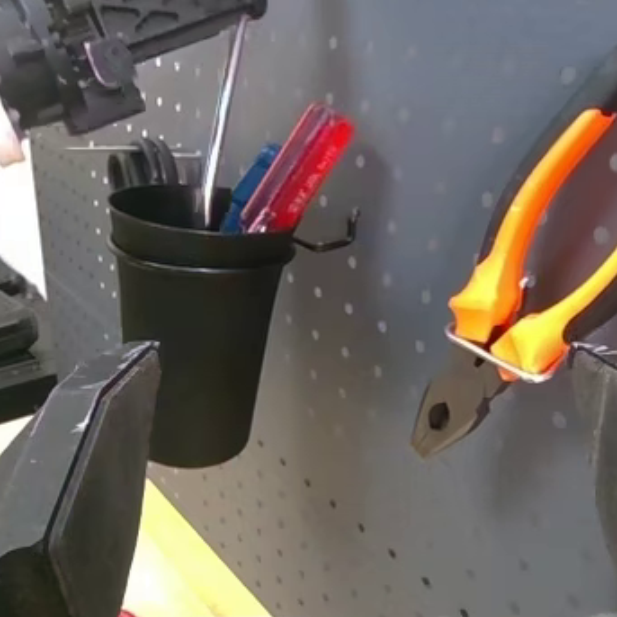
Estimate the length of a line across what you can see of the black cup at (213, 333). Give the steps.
Actual size ≈ 12.0 cm
Edges: (199, 217), (229, 459)
Size in pixels = √((229 - 199)² + (459 - 217)²) = 244 px
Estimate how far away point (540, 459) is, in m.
0.284
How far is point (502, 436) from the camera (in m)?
0.297
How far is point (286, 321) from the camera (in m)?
0.407
